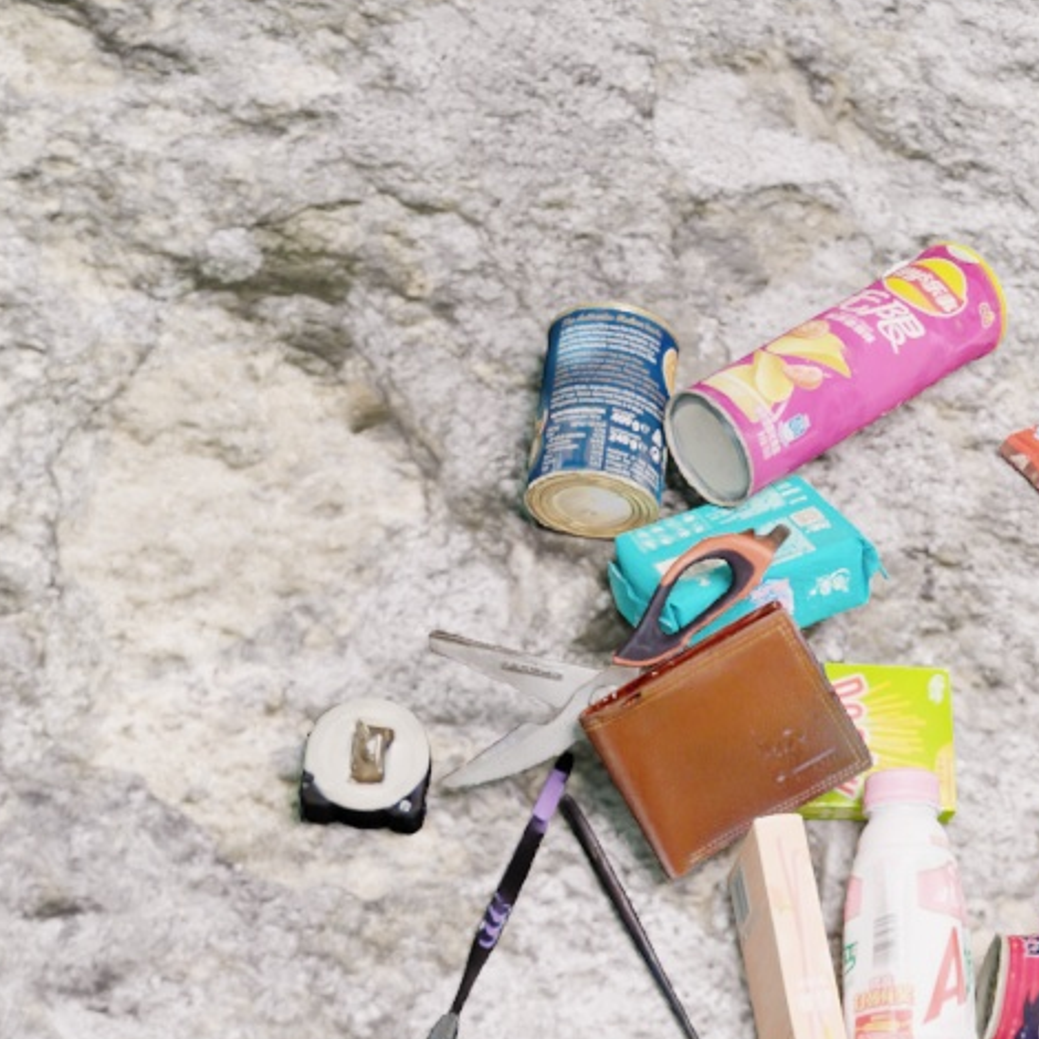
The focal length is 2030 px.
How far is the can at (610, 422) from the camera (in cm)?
112.1
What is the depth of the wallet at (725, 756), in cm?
102.1
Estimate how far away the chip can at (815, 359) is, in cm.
113.6
